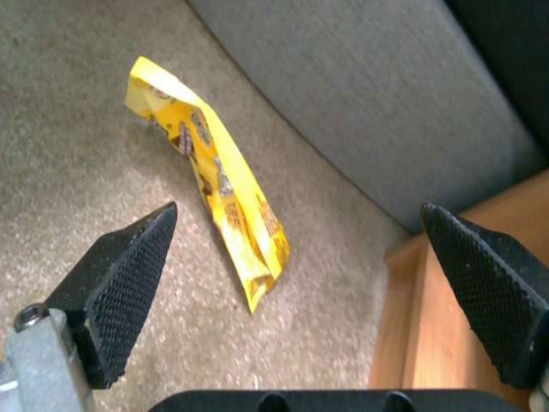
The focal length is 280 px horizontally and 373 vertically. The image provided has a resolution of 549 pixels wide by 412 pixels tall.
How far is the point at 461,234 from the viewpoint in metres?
0.095

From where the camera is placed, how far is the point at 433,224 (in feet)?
0.363

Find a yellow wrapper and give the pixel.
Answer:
(217, 172)

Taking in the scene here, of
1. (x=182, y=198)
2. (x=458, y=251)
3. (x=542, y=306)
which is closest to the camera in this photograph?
(x=542, y=306)

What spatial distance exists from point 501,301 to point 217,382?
241 millimetres

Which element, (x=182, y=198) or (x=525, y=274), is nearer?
(x=525, y=274)

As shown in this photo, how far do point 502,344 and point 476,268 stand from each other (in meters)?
0.018

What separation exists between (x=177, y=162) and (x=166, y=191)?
0.029m

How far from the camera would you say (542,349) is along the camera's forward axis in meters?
0.069

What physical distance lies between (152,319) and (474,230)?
245 mm

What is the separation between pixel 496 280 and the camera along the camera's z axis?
0.261 feet

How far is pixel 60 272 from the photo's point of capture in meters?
0.224

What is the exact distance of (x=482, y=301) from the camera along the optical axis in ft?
0.277

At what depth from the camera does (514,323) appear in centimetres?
7.4

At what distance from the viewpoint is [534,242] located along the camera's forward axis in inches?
10.55

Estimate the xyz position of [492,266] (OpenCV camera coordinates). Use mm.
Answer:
(65, 14, 81)

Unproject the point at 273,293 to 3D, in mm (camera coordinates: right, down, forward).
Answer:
(-1, 76, 316)
